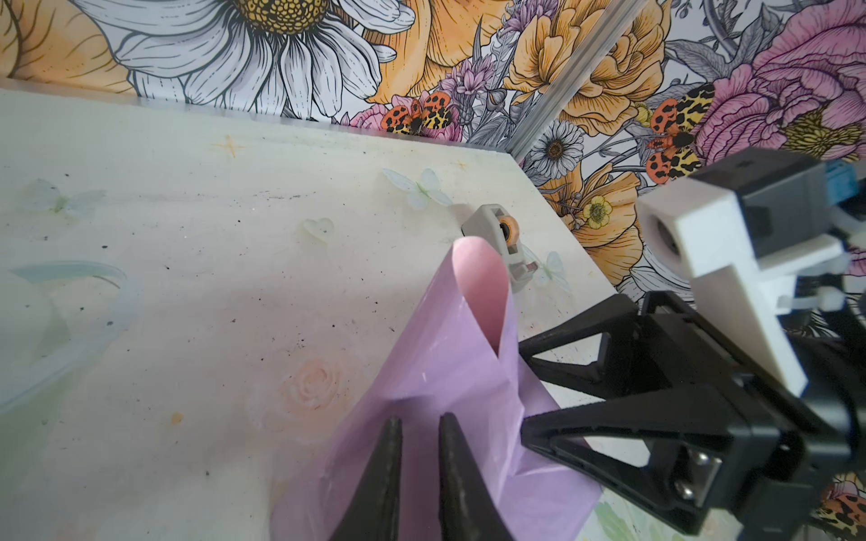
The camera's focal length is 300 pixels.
Q1. Compute the x-y correction (gripper frame, no approach) needed to point the gripper at the paper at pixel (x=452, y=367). Use centimeters. Answer in JSON. Count left and down as positive.
A1. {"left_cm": -1.2, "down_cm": -0.7}

Q2. Along the direction of approach, how far does the paper lie ahead of the tips? Use centimeters. Answer in JSON.
A2. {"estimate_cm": 1.9}

